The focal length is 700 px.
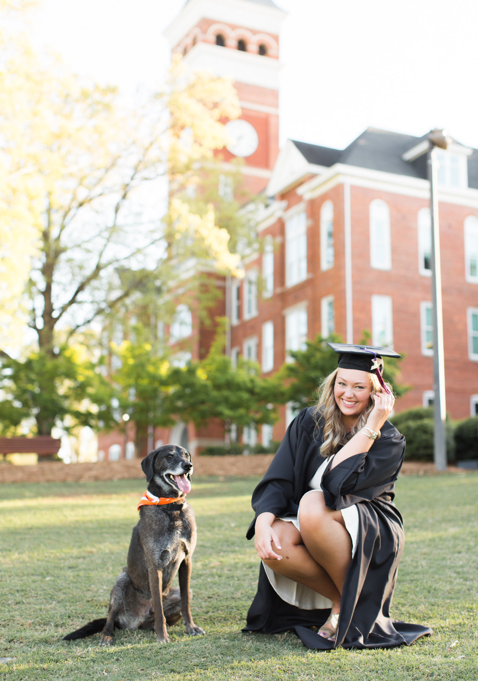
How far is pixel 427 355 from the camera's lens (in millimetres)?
26734

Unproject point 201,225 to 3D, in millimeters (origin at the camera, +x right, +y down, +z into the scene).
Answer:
(-1121, -3392, 20578)

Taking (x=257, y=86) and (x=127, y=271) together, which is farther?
(x=257, y=86)

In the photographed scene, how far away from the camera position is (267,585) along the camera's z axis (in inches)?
161

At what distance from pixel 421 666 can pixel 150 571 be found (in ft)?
5.00

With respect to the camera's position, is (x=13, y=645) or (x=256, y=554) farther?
(x=256, y=554)

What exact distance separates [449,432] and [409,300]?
11512mm

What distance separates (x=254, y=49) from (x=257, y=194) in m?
14.4

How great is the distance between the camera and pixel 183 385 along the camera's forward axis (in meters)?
19.9

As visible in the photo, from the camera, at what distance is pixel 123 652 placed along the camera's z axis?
12.4ft

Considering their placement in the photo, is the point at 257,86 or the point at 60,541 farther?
the point at 257,86

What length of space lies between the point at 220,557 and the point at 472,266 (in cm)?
2445

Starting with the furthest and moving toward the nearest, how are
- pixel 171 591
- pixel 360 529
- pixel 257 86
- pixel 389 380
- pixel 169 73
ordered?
pixel 257 86 → pixel 169 73 → pixel 389 380 → pixel 171 591 → pixel 360 529

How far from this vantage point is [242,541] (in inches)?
289

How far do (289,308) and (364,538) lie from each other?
26064 mm

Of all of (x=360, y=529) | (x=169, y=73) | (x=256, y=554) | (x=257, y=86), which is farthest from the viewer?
(x=257, y=86)

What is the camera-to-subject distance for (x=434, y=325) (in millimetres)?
14961

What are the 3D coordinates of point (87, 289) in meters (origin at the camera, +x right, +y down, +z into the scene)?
(-4.85, -1.62, 22.30)

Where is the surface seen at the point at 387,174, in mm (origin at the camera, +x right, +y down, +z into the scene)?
(5757, -6401, 26938)

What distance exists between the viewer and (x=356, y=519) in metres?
3.72

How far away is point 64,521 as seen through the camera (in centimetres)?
888

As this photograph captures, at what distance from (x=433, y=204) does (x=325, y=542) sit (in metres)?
12.8

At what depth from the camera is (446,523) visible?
8.20m
